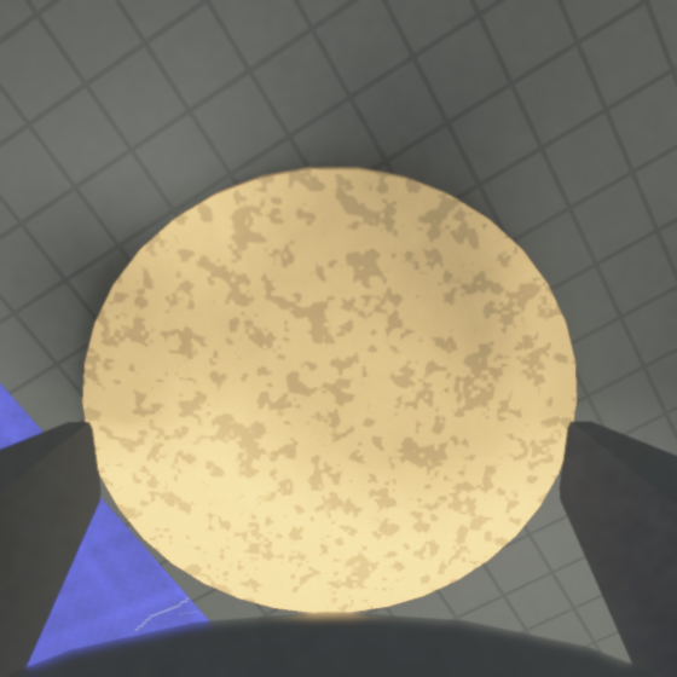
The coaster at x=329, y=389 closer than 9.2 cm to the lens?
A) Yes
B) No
B
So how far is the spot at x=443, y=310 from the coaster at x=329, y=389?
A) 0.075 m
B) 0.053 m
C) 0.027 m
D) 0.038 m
C
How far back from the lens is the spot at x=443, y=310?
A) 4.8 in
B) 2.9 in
A
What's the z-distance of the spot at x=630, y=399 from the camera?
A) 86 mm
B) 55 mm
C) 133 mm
C
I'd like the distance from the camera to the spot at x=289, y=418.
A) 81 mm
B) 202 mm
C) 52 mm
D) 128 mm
D
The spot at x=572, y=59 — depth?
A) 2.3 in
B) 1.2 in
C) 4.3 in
C
